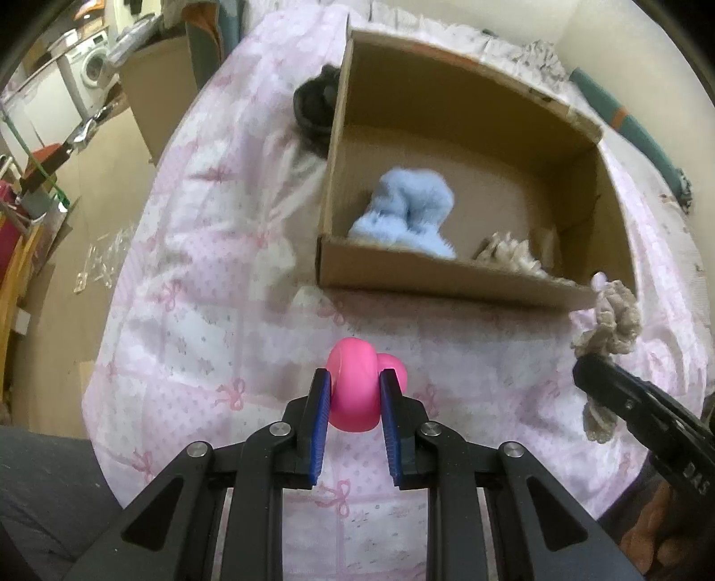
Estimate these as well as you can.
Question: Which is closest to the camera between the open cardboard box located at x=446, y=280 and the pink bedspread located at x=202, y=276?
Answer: Should be the open cardboard box.

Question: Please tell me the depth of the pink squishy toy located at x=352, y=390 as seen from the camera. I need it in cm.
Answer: Looks like 11.7cm.

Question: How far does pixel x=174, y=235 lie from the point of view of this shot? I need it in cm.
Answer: Pixel x=174, y=235 sits about 19.5cm away.

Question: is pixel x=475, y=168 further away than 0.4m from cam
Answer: no

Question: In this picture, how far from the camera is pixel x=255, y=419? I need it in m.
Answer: It's roughly 0.157m from the lens.

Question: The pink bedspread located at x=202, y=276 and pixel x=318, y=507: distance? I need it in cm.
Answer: Roughly 17.6cm.

